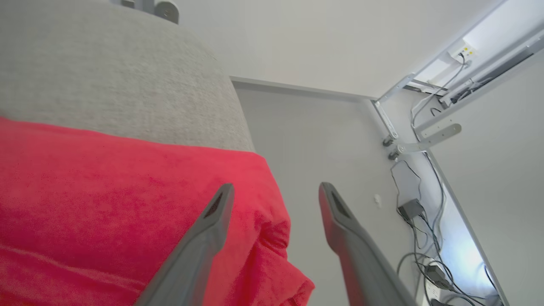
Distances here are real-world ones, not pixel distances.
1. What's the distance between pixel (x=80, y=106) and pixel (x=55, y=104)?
0.016 meters
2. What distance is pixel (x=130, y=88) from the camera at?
0.204 meters
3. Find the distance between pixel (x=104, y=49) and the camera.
0.218 meters
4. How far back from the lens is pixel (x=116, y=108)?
0.185 meters
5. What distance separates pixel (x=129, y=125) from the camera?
0.181 meters
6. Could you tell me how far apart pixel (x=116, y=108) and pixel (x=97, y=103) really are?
0.014 meters
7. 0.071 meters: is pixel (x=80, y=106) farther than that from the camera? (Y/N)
Y
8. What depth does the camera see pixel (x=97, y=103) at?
0.179 meters
